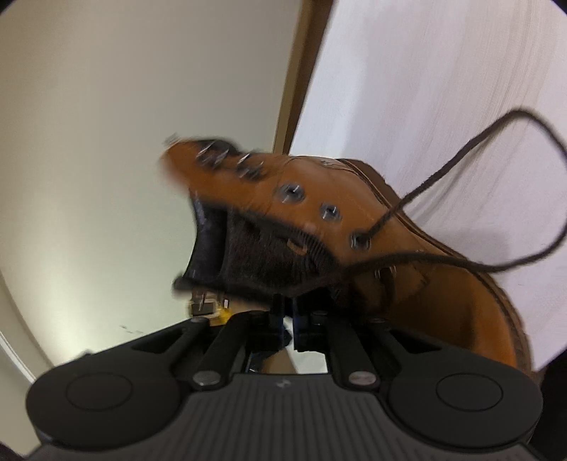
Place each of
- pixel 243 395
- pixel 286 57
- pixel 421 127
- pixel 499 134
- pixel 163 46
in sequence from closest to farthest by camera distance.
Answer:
pixel 243 395 < pixel 499 134 < pixel 421 127 < pixel 163 46 < pixel 286 57

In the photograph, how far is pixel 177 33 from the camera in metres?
1.007

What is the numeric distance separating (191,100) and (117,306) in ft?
5.188

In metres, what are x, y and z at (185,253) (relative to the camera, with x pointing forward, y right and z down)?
(1.778, -0.712, 0.079)

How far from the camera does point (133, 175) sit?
133.8cm

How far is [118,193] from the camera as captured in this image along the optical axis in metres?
1.343

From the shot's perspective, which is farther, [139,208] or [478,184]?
[139,208]

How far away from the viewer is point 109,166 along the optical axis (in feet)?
4.072

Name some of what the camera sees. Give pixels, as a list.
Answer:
- boot [425,283]
- brown lace [513,117]
- table [425,88]

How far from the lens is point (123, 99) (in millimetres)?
1088

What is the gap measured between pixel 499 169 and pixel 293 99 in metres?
1.586

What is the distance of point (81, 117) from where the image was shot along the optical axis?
101.9 cm

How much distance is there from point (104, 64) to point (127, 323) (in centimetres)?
190.6

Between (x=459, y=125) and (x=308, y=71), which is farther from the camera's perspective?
(x=308, y=71)

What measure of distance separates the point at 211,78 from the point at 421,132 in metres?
1.451

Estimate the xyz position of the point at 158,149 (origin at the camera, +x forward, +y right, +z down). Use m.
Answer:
(1.333, -0.739, -0.538)

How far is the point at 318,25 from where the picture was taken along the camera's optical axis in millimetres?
1135

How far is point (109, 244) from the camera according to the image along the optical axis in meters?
1.461
